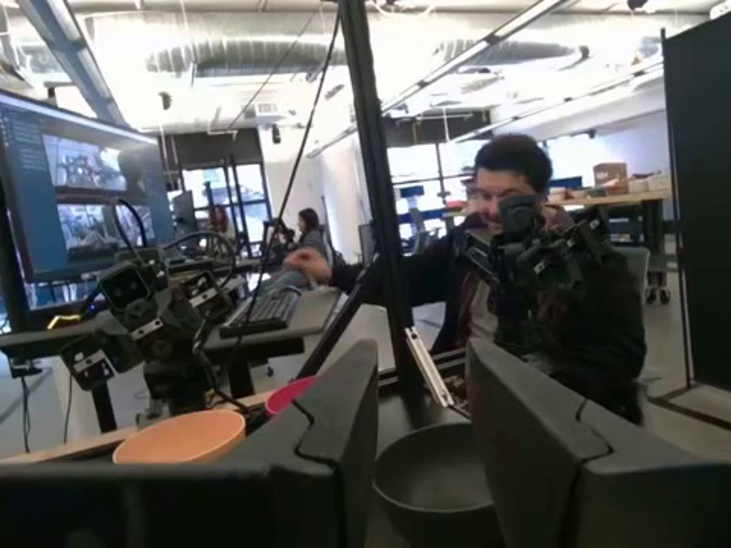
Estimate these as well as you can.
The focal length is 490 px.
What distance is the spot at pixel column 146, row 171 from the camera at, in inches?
63.4 inches.
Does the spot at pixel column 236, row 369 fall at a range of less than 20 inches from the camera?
No.
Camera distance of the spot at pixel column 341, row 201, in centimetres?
506.9 centimetres.
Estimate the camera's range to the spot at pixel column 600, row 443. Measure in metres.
0.061 metres.
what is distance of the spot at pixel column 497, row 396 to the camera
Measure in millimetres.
83 millimetres.
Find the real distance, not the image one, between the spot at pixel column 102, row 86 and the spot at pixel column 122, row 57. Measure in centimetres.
34.2 centimetres.
